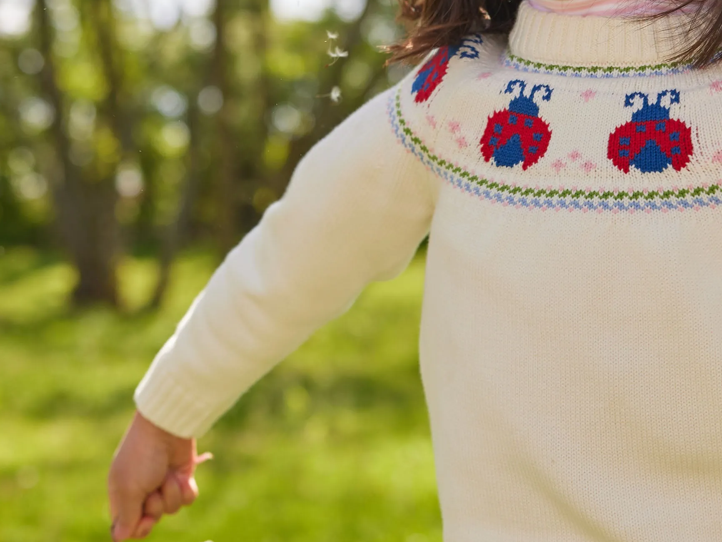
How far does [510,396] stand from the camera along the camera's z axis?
1.76 metres

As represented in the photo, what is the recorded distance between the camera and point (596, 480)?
1.71 meters

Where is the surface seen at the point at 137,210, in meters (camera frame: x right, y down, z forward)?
(-4.92, -1.33, 33.17)

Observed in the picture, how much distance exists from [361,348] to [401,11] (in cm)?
935

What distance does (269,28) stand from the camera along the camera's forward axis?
13.3m

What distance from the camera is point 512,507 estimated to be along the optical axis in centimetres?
179

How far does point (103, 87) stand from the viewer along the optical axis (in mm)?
17827

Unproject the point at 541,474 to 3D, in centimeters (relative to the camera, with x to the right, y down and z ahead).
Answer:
(21, 24, 174)

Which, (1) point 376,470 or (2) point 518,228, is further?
(1) point 376,470

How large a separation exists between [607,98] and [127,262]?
26.9 m

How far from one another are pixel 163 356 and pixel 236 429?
6.57m

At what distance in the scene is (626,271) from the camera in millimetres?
1677

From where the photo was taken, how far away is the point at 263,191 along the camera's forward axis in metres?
8.23

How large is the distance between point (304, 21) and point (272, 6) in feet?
9.01

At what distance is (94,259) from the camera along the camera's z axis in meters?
17.9

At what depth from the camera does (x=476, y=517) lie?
1.83 meters

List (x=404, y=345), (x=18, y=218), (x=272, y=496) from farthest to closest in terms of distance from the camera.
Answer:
(x=18, y=218) → (x=404, y=345) → (x=272, y=496)

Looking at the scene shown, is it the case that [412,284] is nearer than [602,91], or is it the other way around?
[602,91]

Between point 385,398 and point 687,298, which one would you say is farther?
point 385,398

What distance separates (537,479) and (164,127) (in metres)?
31.0

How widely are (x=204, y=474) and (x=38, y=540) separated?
4.71 ft

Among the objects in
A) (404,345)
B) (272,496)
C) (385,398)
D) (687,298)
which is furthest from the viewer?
(404,345)

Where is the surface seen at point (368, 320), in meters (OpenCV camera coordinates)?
(0.07, 0.42, 12.90)
